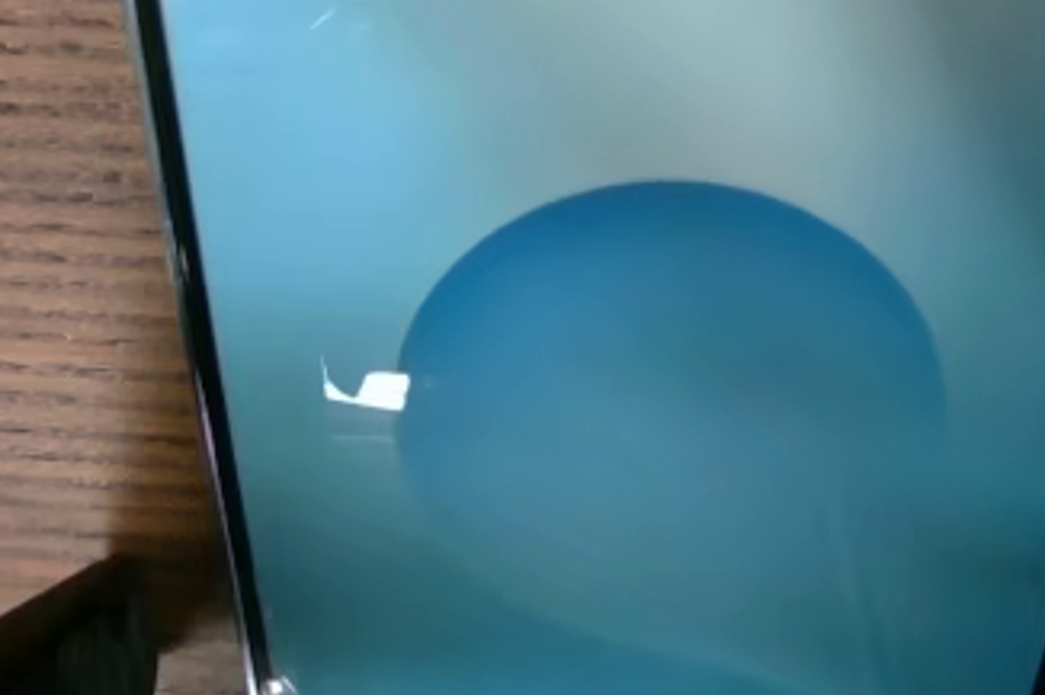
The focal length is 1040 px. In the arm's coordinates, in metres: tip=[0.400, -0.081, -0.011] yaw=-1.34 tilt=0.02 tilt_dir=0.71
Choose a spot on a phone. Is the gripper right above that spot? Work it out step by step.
Phone: pixel (703, 65)
Going straight down, the gripper lands at: (597, 617)
Error right in the image ≈ 0.006 m
Error up in the image ≈ 0.053 m
Image right, in the arm's axes = (cos(yaw), sin(yaw)) = (cos(-1.34), sin(-1.34)) = (0.229, -0.973)
Image up, in the arm's axes = (-sin(yaw), cos(yaw)) = (0.973, 0.229)
Move = error right × image right + error up × image up = 0.006 × (0.229, -0.973) + 0.053 × (0.973, 0.229) = (0.053, 0.006) m
Goal = tip + move = (0.400, -0.081) + (0.053, 0.006) = (0.453, -0.075) m
Distance to move = √(0.053² + 0.006²) = 0.053 m
Lined up (within 0.02 m)? 0.053 ≥ 0.02, so no
